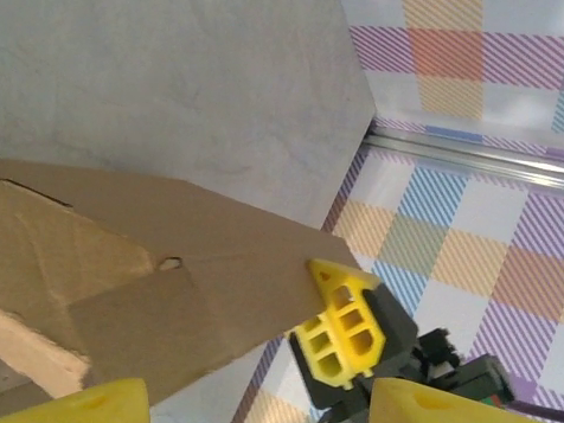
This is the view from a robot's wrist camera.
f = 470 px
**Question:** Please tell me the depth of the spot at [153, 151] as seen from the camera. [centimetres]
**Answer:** It's about 39.1 cm away.

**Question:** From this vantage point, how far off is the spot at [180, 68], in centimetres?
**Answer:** 39.1 cm.

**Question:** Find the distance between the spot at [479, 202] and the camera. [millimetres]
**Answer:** That's 742 mm.

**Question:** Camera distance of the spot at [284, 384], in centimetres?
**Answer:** Its depth is about 72.6 cm.

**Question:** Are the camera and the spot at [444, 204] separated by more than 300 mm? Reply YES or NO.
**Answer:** YES

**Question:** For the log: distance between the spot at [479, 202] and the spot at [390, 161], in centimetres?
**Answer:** 16.2 cm

